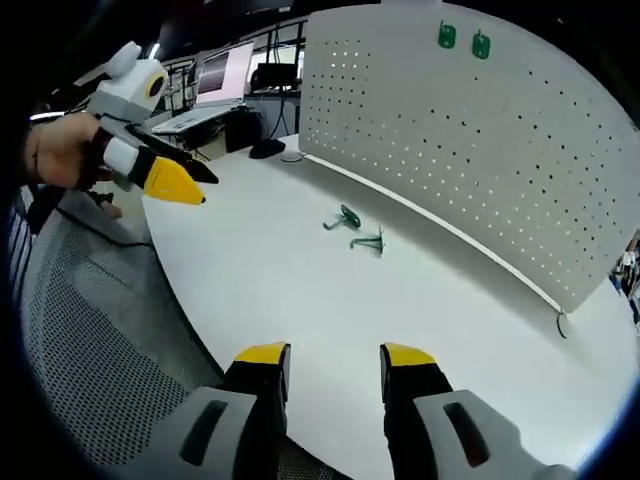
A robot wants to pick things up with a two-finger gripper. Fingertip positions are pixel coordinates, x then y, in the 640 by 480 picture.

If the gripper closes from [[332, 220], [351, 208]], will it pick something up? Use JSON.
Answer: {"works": true}

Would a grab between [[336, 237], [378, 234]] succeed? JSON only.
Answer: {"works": false, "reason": "misses"}

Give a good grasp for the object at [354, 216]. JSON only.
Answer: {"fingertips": [[339, 222], [362, 219]]}

